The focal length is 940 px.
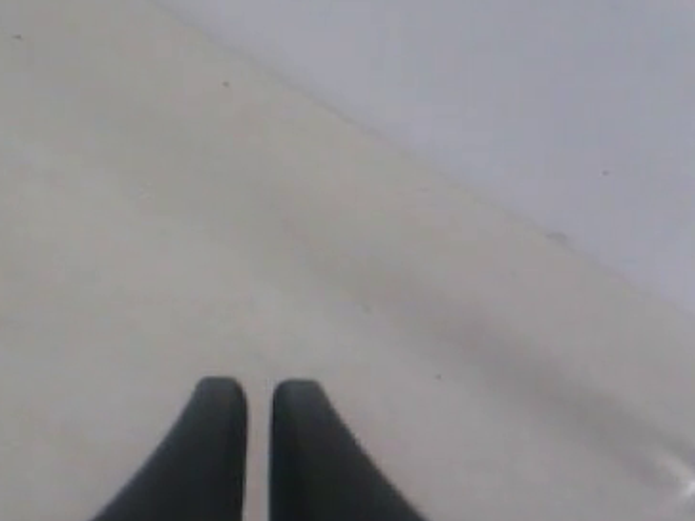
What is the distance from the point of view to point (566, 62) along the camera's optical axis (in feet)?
2.13

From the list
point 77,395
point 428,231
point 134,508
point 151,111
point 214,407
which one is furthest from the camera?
point 428,231

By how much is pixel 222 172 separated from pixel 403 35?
0.18 m

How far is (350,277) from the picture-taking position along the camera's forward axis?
532 mm

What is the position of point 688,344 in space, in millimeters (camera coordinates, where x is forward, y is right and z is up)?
(744, 257, -63)

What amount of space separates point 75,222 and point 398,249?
0.737ft

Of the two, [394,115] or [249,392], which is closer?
[249,392]

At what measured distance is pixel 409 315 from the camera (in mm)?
539

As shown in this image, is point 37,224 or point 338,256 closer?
point 37,224

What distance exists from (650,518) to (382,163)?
0.28m

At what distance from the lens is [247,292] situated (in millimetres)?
466

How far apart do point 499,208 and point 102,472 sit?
0.45 meters

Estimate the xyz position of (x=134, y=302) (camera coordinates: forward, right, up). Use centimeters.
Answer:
(41.3, -9.5, -1.9)

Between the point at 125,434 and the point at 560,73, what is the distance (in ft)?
1.39

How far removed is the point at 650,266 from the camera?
754 mm

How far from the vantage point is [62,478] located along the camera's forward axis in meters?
0.33

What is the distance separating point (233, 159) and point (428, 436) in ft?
0.66

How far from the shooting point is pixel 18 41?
0.51 metres

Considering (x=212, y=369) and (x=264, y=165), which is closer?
(x=212, y=369)

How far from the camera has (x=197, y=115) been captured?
56.4cm

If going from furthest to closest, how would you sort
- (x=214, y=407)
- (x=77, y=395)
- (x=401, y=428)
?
(x=401, y=428) → (x=77, y=395) → (x=214, y=407)

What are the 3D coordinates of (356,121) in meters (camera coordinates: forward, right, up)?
(0.679, 0.006, 0.101)

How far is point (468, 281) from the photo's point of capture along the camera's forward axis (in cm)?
61.1
